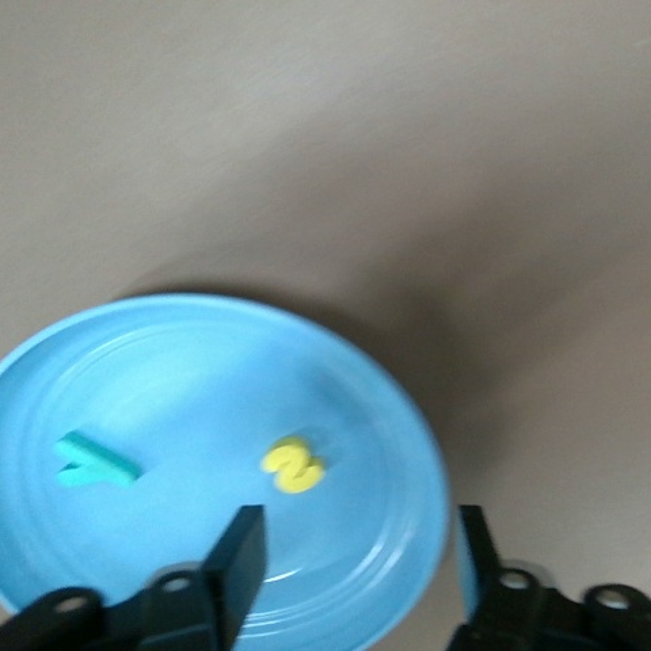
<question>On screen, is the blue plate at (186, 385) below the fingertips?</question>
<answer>no</answer>
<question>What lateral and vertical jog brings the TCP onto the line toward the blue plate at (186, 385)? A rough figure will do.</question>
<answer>7 centimeters left and 4 centimeters up</answer>
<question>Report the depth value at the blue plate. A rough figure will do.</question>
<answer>21 centimeters</answer>
